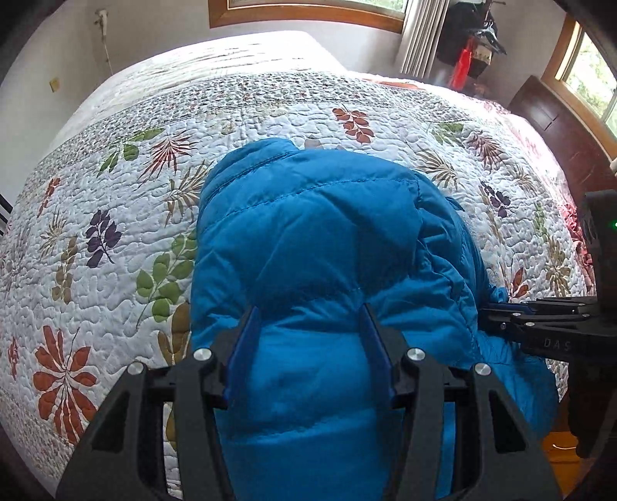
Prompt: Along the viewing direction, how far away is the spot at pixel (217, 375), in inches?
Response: ~2.7 in

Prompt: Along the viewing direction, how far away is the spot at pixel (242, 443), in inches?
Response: ~3.1 in

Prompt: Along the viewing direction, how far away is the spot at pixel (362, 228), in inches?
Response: ~5.0 in

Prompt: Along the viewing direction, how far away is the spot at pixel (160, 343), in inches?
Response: ~6.5 in

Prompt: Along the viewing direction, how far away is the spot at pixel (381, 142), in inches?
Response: ~11.9 in

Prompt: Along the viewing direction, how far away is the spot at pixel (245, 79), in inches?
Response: ~14.9 in

